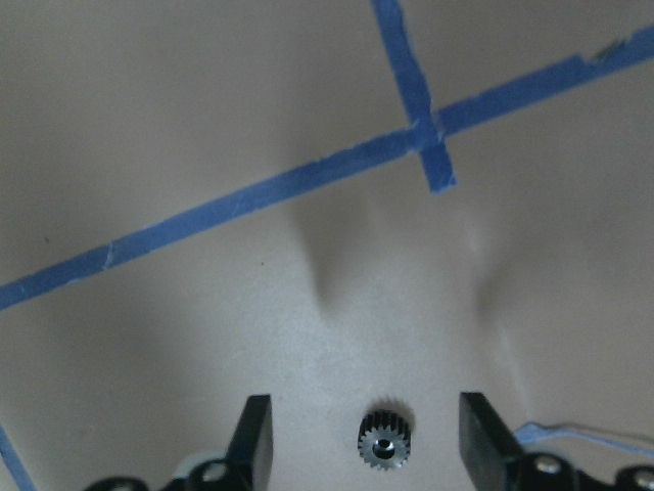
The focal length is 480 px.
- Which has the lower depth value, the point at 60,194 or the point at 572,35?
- the point at 572,35
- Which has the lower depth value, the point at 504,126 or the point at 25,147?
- the point at 504,126
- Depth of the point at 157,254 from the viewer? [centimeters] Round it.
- 20 cm
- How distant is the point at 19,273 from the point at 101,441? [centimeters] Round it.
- 9 cm
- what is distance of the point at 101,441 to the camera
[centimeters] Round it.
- 23 cm
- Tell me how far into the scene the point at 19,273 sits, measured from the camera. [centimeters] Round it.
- 21 cm
